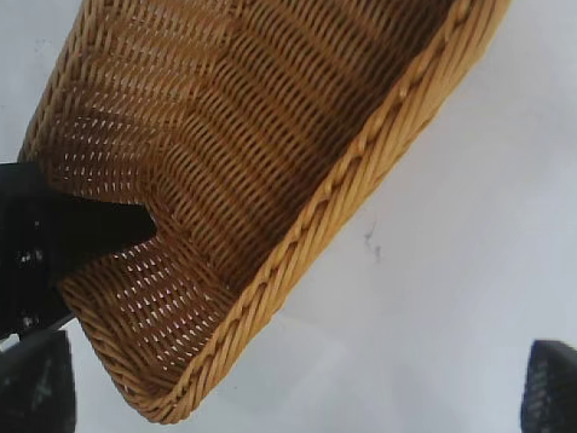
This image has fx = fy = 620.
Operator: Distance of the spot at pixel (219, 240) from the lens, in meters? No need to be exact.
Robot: 0.37
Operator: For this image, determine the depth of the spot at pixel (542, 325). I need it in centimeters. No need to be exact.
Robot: 27
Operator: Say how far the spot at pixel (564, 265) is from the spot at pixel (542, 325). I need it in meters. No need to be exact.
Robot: 0.03
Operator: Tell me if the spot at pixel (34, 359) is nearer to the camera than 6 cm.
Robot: no
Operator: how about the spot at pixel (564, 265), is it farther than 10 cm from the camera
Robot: yes
